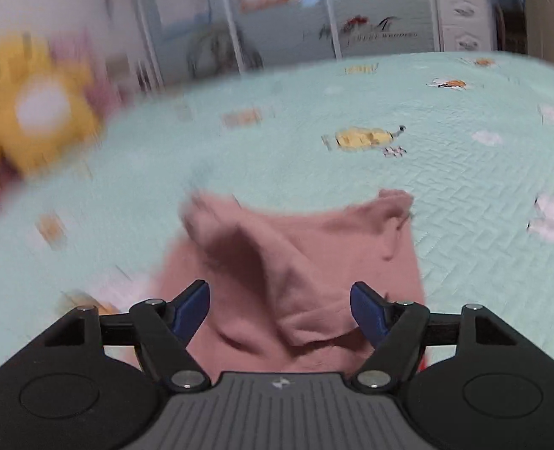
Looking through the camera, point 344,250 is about 28.0 centimeters away.
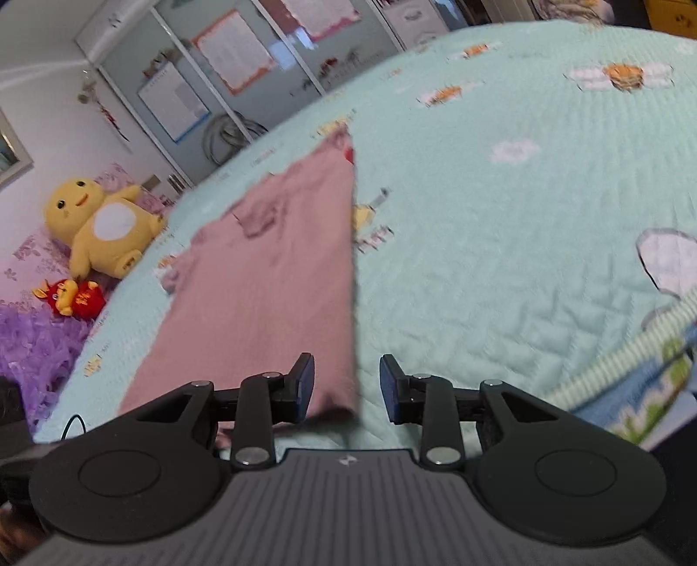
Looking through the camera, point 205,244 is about 63.0 centimeters away.
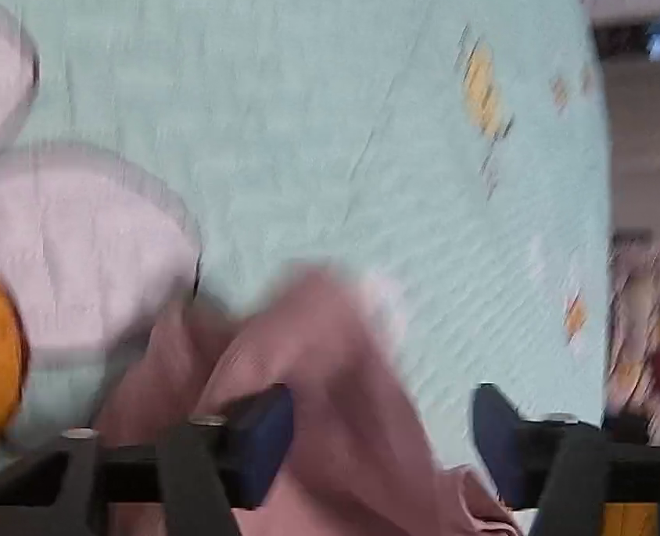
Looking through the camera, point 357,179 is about 29.4 centimeters away.
